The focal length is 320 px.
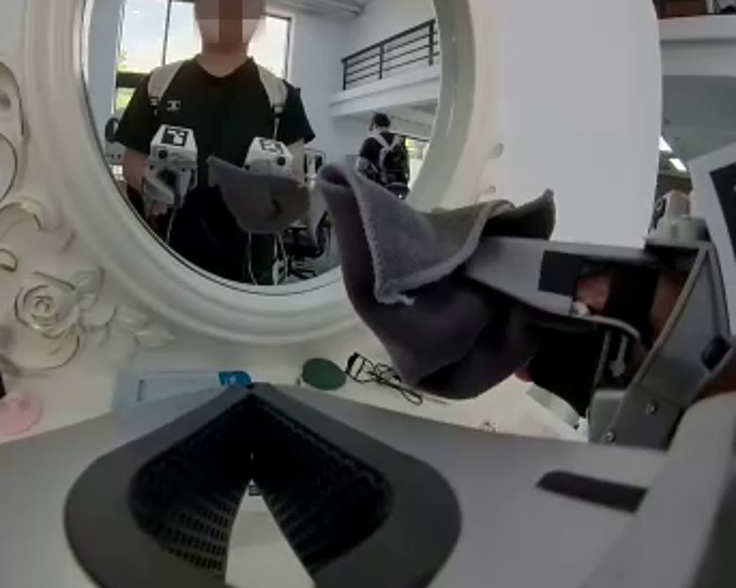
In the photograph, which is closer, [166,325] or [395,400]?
[166,325]

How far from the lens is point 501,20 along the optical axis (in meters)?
0.379

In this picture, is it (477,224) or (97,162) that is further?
(97,162)

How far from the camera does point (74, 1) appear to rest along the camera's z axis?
0.118 metres

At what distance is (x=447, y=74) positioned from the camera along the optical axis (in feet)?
1.314

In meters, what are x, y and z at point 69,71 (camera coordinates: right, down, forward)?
(-0.225, -0.175, 0.142)

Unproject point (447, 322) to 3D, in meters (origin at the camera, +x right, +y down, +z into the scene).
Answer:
(0.037, 0.014, 0.161)

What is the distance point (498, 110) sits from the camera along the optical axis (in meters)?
0.430

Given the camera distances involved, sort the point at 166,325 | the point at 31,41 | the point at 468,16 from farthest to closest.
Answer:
the point at 468,16 > the point at 166,325 > the point at 31,41

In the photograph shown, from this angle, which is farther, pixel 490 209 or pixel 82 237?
pixel 82 237

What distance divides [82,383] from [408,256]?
34.0 centimetres

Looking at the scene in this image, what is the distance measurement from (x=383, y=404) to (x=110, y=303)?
1.057 feet

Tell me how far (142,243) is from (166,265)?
0.106ft

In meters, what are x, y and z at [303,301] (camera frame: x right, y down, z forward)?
(-0.072, 0.010, 0.369)

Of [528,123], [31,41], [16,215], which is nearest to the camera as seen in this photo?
[31,41]

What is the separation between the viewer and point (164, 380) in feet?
0.992

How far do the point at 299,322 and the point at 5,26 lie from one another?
0.414 meters

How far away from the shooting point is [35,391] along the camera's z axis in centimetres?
20.9

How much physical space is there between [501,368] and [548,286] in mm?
49

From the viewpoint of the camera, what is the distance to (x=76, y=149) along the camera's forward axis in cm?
17.1

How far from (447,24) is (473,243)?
405 mm

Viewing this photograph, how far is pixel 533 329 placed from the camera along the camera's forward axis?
171 millimetres

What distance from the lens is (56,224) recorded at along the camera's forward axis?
187mm
